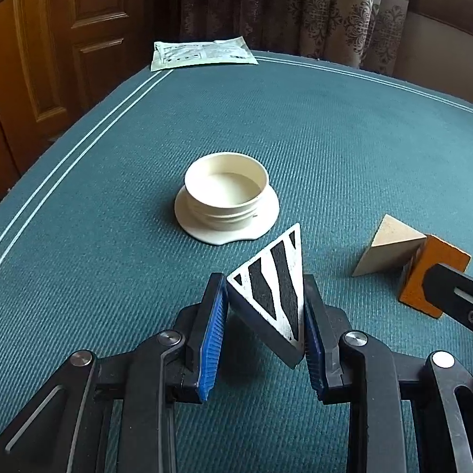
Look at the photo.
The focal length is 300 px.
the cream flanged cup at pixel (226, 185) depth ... 18.0 cm
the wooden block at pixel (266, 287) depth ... 10.5 cm
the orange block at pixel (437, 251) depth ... 14.0 cm
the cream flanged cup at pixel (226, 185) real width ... 4.5 cm
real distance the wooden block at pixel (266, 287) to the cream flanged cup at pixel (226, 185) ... 9.0 cm
